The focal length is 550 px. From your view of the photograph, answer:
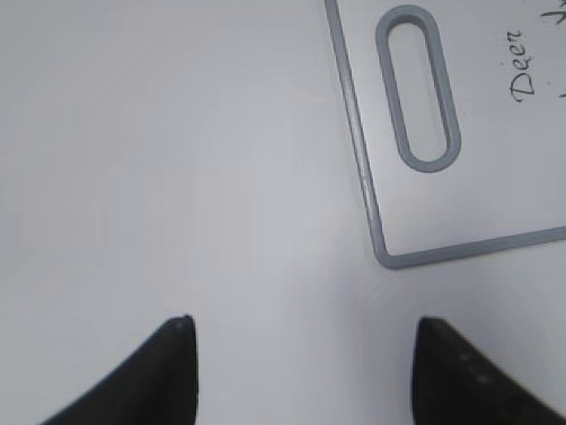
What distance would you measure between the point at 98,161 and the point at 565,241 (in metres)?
0.315

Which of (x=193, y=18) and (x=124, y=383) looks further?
(x=193, y=18)

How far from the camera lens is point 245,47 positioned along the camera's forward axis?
38.2 cm

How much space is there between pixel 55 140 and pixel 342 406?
269mm

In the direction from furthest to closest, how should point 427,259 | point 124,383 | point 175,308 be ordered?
1. point 175,308
2. point 427,259
3. point 124,383

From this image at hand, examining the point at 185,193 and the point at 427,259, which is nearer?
the point at 427,259

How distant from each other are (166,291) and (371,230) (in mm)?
146

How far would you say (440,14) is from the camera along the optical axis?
0.358 m

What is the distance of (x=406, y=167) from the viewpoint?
35.7 centimetres

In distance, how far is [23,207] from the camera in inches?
15.71

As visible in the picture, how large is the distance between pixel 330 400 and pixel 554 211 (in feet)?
0.609

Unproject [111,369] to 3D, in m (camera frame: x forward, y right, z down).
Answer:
(0.385, -0.118, 0.108)

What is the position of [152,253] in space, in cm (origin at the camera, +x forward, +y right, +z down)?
(38.4, -9.0, 2.8)

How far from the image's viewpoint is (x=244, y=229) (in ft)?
1.234

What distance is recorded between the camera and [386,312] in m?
0.360

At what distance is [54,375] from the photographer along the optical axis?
39.0 cm

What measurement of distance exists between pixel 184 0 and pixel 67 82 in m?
0.102

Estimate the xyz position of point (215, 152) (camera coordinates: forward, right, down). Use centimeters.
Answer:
(38.1, -4.6, -4.1)

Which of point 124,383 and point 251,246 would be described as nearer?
point 124,383

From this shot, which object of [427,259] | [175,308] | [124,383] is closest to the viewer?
[124,383]

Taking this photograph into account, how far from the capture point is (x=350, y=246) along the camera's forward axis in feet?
1.200

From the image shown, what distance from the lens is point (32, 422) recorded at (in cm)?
39.0

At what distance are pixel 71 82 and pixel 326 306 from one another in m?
0.238
